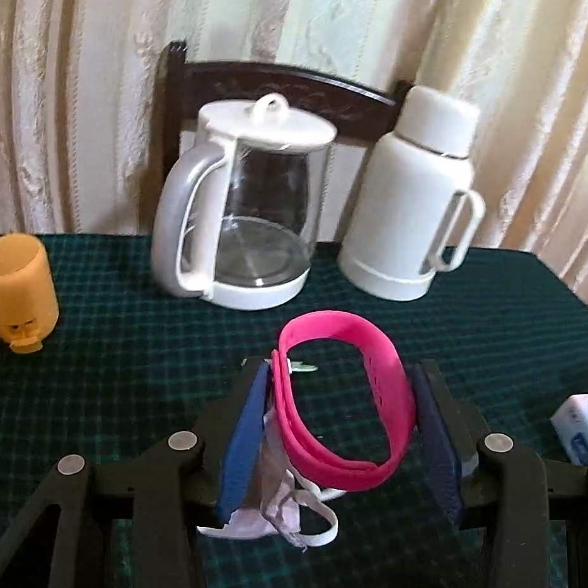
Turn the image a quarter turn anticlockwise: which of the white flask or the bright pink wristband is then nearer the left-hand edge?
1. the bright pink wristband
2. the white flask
2
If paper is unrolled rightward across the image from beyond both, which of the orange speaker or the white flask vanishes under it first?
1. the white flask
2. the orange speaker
2
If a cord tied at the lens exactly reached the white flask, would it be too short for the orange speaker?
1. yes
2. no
2
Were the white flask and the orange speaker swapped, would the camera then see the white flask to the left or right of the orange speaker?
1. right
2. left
2
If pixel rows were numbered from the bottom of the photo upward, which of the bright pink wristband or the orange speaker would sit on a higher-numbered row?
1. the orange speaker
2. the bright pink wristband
1
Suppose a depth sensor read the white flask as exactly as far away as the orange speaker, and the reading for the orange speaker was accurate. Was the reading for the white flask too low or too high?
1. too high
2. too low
2
